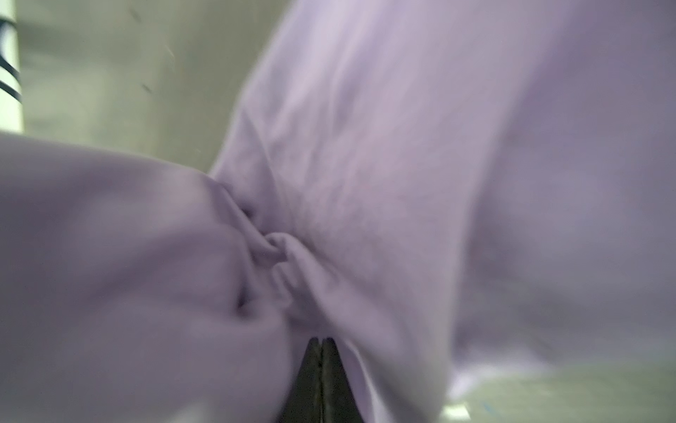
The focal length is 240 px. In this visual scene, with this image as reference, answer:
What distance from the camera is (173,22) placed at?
0.15 metres

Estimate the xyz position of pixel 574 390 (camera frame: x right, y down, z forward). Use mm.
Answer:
(86, 56, 81)

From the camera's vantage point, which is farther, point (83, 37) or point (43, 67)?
point (43, 67)

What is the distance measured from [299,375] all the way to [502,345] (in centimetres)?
7.2

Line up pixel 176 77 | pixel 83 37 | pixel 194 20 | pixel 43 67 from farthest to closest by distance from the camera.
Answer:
pixel 43 67, pixel 83 37, pixel 176 77, pixel 194 20

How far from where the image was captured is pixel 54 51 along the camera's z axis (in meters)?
0.27

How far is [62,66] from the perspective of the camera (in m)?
0.27

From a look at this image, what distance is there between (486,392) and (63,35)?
1.459 ft

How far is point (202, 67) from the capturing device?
144 millimetres

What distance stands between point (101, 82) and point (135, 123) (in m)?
0.06

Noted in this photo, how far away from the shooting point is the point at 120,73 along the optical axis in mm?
201

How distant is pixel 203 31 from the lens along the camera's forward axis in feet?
0.45

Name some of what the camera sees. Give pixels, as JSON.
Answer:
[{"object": "cloth", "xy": [402, 146]}]

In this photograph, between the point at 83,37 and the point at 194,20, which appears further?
the point at 83,37

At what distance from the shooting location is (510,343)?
0.08 meters

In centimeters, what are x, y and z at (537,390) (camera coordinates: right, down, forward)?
(7.9, 6.1, 8.7)

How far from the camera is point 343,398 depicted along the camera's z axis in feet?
0.21
